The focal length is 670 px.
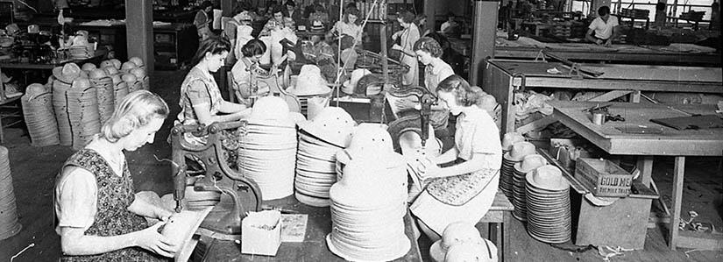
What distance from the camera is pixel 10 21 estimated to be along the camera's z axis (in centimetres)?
1155

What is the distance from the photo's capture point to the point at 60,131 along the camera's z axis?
643 centimetres

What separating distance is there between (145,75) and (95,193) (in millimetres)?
5949

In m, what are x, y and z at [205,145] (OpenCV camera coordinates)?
(-0.57, 0.05, 2.45)

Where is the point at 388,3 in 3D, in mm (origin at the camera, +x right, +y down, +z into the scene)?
(564, -2639, 13828)

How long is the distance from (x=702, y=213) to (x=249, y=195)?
4129 mm

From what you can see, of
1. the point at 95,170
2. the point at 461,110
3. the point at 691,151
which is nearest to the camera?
the point at 95,170

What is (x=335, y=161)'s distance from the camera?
8.68 ft

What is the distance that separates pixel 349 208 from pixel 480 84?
5.86 m

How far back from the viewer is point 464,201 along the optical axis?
132 inches

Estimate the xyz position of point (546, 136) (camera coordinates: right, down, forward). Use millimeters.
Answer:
(1832, 52, 6598)

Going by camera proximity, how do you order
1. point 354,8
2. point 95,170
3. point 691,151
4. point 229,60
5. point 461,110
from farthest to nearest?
point 354,8 > point 229,60 > point 691,151 > point 461,110 > point 95,170

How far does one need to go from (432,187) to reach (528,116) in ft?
12.1

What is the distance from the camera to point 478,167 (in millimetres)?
3326

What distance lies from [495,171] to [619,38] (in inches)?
332

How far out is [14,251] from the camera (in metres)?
4.06

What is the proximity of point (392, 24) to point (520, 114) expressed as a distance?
20.4 ft

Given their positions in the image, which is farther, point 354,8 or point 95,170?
point 354,8

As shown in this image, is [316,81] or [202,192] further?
[316,81]

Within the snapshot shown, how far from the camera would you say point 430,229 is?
3279 millimetres

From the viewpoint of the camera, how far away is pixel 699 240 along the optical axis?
4.48m

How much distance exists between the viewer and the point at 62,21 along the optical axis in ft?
25.1
